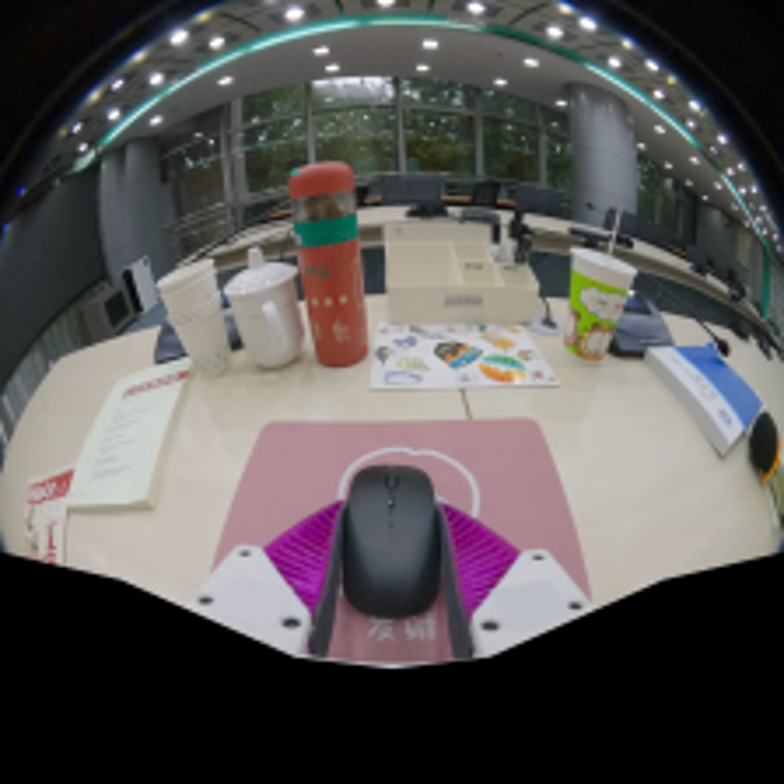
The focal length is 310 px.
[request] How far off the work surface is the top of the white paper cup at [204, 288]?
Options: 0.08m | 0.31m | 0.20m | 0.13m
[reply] 0.13m
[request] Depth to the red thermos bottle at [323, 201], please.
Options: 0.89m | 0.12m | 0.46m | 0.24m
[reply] 0.24m
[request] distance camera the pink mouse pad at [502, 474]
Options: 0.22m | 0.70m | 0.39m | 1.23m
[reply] 0.22m
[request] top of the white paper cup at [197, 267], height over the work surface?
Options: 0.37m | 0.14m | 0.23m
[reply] 0.14m
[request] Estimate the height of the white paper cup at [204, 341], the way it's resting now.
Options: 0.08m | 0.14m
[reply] 0.08m
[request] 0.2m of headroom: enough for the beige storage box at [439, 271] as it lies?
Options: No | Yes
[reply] Yes
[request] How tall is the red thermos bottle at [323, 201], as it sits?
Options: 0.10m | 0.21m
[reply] 0.21m
